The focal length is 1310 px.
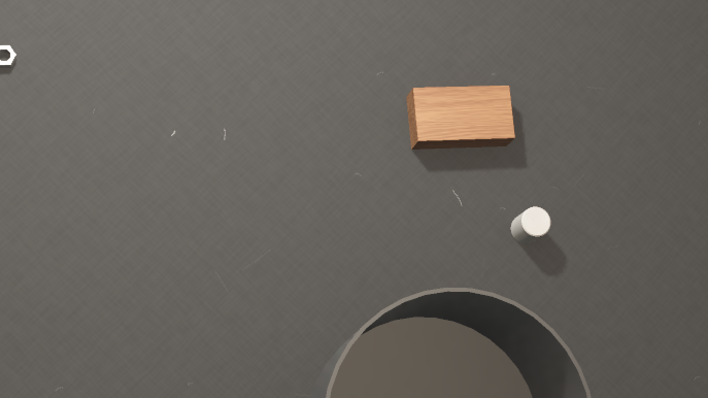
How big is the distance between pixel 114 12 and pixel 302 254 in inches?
9.88

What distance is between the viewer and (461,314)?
102.9 centimetres

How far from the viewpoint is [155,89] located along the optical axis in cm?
106.2

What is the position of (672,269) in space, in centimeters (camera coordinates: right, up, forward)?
(27.0, -6.0, 110.5)

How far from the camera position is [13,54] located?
1.039 m

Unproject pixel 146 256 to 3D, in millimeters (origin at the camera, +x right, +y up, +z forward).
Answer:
(-164, -45, 1030)

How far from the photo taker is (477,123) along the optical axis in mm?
1076

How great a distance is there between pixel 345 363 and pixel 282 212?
0.132 metres

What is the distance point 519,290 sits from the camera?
107.7 centimetres

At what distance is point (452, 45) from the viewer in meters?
1.117

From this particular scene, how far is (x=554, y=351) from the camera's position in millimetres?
970

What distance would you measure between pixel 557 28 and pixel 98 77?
15.56 inches

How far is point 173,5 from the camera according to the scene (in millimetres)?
1081

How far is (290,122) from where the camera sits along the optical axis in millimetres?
1076

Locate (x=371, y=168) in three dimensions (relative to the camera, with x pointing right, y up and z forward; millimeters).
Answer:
(14, 25, 1079)
